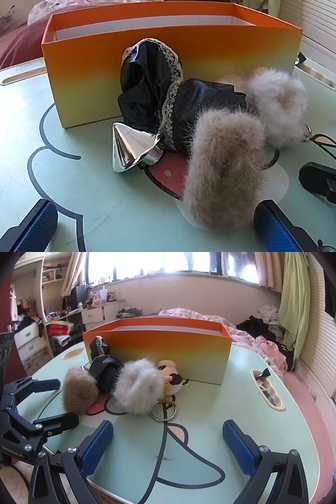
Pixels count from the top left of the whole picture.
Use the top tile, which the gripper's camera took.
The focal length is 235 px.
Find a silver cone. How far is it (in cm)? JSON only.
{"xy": [132, 148], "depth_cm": 12.9}
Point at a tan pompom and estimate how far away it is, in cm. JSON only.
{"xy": [222, 169], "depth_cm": 9.6}
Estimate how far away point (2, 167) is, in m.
0.14
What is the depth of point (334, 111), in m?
0.20
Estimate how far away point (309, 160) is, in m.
0.14
